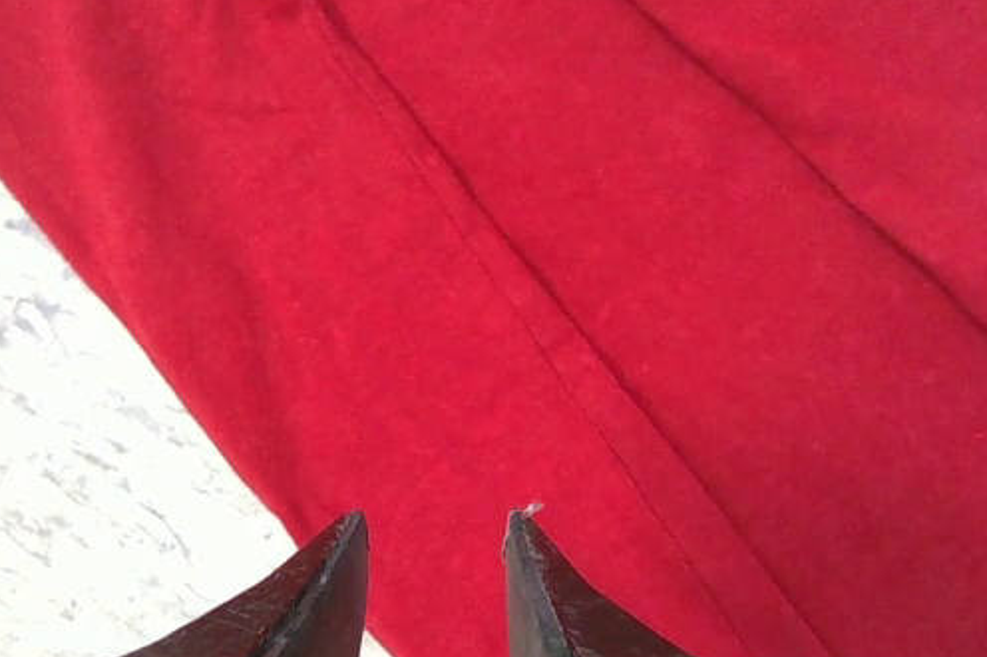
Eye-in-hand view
With respect to the gripper tips, the lateral displacement of the red cloth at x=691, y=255 is 0.070 m to the right.
In the gripper's forward direction, the gap from the tips to the red cloth measures 0.102 m.
